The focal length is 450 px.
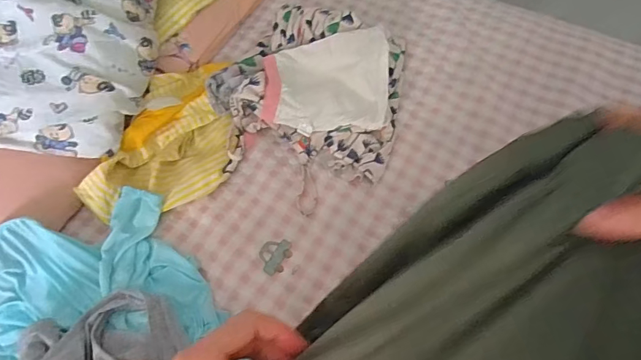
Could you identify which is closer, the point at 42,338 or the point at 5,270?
the point at 42,338

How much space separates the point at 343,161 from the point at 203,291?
0.810 ft

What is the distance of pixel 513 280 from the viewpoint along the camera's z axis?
215mm

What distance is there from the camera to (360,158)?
618mm

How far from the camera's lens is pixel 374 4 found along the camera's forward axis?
764 millimetres

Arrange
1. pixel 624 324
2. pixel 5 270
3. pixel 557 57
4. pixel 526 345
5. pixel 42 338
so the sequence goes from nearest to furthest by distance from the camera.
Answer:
pixel 624 324 → pixel 526 345 → pixel 42 338 → pixel 5 270 → pixel 557 57

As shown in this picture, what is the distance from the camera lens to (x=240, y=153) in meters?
0.635

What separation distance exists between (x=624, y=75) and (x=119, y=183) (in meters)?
0.749

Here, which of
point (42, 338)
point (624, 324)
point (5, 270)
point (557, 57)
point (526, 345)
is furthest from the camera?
point (557, 57)

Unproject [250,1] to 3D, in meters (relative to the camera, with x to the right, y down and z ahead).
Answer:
(-0.119, -0.304, 0.757)

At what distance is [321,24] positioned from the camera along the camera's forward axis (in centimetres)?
70.1

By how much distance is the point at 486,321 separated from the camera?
223 mm

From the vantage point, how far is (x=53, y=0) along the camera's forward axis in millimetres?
586

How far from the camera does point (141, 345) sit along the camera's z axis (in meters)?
0.495

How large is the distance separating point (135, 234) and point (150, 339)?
0.478 ft

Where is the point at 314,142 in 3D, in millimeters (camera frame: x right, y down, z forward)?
(-9, -54, 635)

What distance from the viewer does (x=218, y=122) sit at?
66.4 cm

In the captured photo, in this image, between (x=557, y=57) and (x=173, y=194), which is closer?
(x=173, y=194)

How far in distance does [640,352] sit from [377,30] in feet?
1.838

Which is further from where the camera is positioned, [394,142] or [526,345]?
[394,142]

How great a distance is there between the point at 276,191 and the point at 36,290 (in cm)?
32.1

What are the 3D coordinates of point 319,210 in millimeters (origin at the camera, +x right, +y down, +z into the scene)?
(-1, 42, 603)

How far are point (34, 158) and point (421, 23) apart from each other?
0.621m
